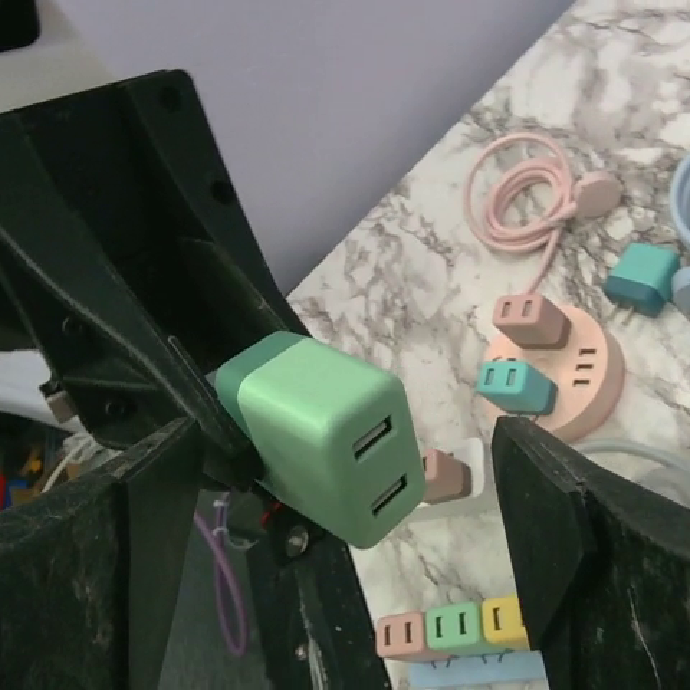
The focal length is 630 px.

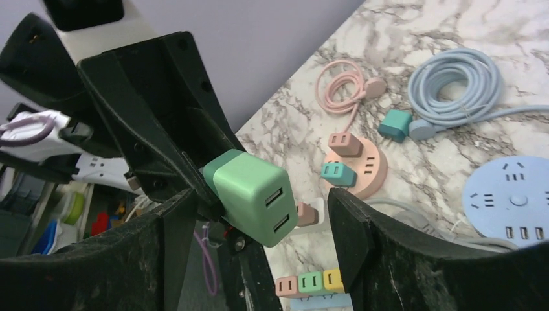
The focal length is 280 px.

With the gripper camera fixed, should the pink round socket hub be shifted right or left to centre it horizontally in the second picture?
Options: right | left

left

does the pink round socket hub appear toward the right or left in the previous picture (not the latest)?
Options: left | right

right

